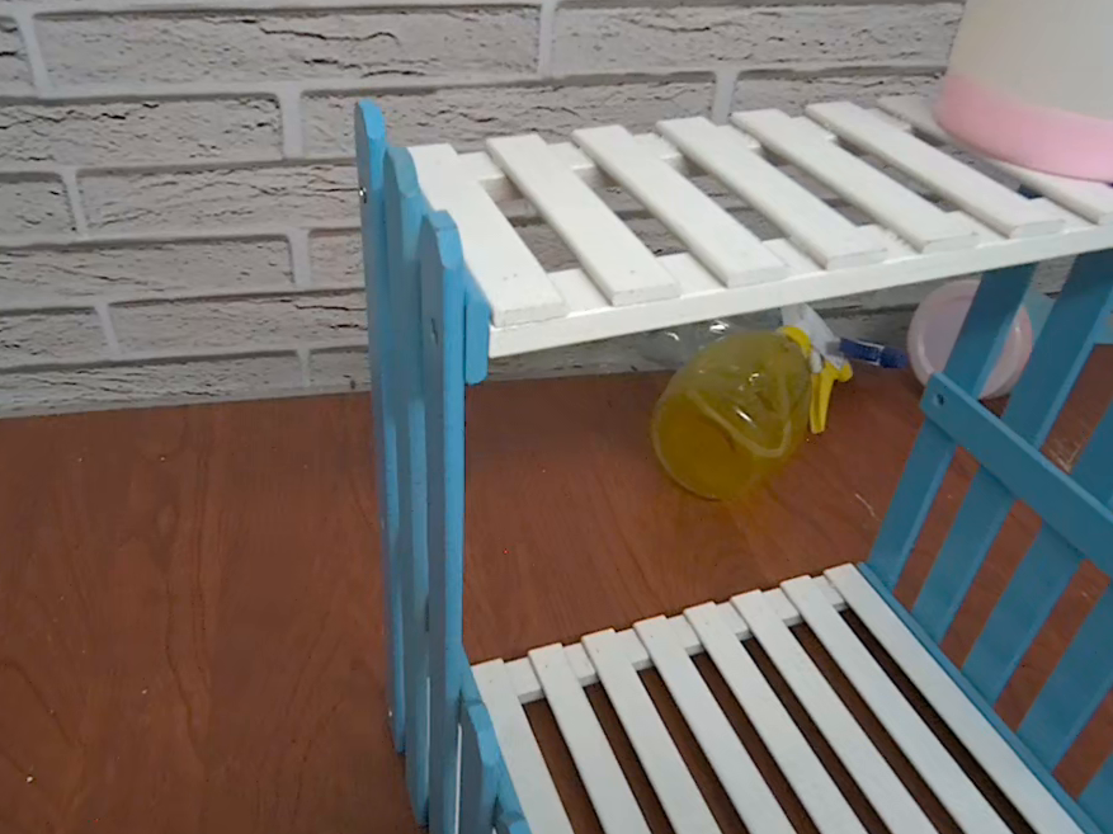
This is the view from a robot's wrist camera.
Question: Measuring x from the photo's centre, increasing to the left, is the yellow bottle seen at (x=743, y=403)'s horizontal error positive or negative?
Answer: negative

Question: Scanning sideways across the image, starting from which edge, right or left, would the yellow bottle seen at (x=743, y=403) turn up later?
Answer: left

